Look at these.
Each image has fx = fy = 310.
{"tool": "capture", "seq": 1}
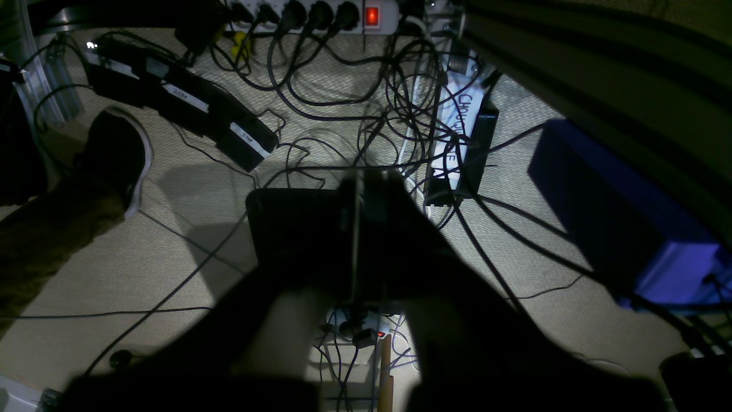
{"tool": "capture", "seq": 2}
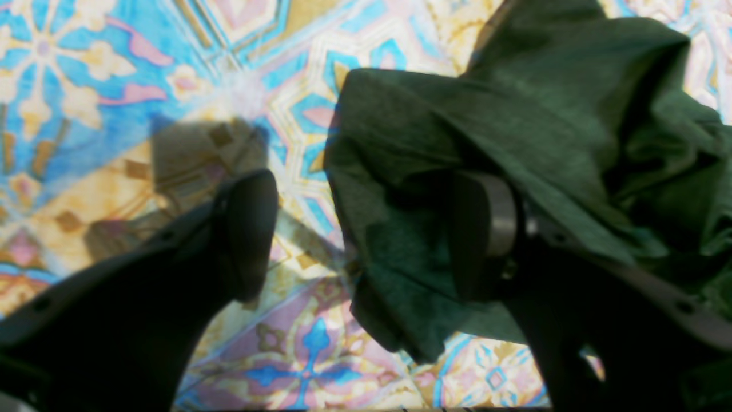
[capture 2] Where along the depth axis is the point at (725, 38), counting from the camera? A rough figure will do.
7 inches
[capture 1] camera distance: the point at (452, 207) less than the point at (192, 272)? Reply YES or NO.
YES
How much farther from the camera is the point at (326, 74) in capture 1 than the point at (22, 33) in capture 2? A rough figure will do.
21 inches
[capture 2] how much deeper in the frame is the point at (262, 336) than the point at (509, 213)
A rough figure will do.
3 inches
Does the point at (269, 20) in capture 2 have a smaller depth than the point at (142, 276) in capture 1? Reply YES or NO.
YES
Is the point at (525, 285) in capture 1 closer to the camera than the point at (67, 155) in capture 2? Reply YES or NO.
NO
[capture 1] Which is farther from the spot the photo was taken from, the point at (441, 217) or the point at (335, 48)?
the point at (441, 217)
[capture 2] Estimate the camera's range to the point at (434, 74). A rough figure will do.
5 inches
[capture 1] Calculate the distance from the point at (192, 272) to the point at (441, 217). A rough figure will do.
30 inches
